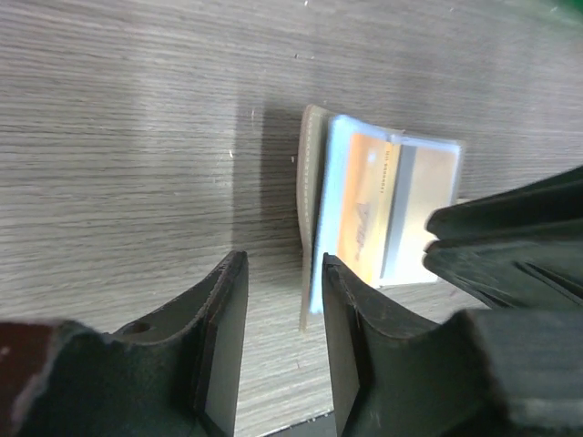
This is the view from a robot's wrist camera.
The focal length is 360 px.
forward gripper travel left to the yellow credit card (mm) = 66
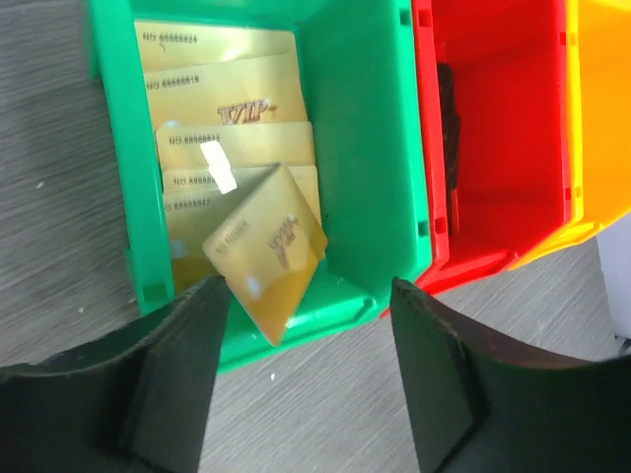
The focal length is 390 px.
forward gripper travel left to the card at (246, 91) (mm) = 105
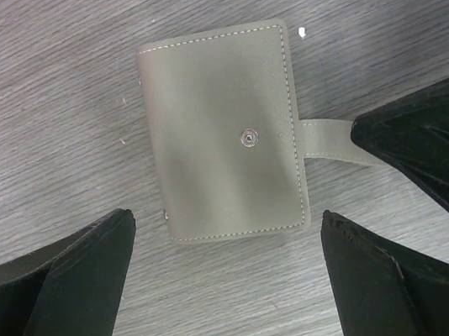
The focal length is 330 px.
forward gripper travel left to the card holder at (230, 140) (mm) = 37
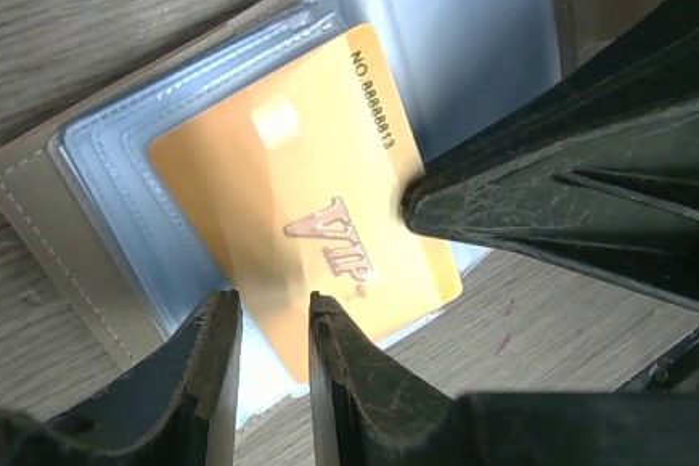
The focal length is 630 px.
forward gripper travel left to the yellow-orange credit card (mm) = 21
